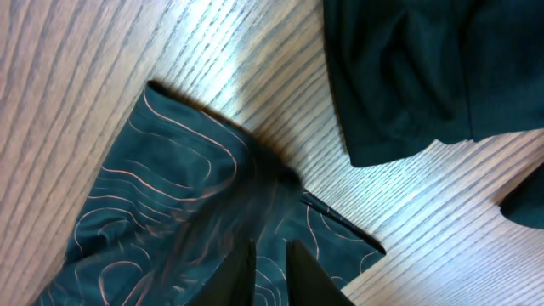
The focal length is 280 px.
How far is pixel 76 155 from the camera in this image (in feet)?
0.653

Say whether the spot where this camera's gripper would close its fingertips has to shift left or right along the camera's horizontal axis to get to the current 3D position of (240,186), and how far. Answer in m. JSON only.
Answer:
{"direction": "left", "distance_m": 0.020}

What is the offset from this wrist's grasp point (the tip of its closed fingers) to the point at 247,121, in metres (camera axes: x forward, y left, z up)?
(0.092, 0.014, 0.056)

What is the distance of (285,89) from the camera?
178 millimetres

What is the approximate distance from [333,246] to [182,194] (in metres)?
0.127

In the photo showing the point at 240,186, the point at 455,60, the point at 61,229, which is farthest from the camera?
the point at 61,229

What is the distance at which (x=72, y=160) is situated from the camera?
0.657 feet

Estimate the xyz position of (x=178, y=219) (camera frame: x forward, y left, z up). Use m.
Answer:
(0.213, 0.071, -0.053)

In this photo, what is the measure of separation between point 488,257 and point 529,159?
0.093 metres

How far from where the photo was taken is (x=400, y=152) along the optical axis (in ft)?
0.596

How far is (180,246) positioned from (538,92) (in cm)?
23.6

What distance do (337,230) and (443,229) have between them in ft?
0.291

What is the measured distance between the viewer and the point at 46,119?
0.187 m

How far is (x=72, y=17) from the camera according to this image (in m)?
0.161

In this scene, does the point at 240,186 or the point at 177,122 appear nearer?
the point at 177,122

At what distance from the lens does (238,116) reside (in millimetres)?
186

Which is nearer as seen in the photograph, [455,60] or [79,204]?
[455,60]

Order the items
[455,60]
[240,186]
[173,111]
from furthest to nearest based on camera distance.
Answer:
[240,186] > [173,111] > [455,60]

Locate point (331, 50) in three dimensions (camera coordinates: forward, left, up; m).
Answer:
(0.161, -0.036, 0.059)

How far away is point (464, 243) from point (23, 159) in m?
0.353

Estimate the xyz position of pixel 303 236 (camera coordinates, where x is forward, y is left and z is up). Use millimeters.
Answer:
(222, -27, -68)

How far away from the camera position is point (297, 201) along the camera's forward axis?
20.7 centimetres

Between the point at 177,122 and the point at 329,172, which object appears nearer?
the point at 177,122

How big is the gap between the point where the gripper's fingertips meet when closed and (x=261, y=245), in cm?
13.4

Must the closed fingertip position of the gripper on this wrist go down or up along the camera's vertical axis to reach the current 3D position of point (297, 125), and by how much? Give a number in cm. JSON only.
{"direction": "up", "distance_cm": 5.3}

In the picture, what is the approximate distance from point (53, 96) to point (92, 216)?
0.093m

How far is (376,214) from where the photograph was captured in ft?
0.714
